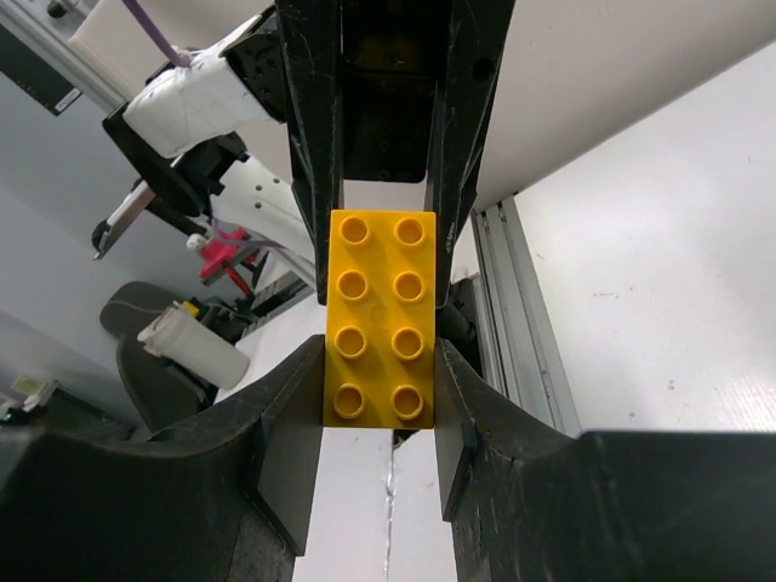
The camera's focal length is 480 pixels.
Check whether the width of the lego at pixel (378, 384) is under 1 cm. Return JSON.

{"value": false}

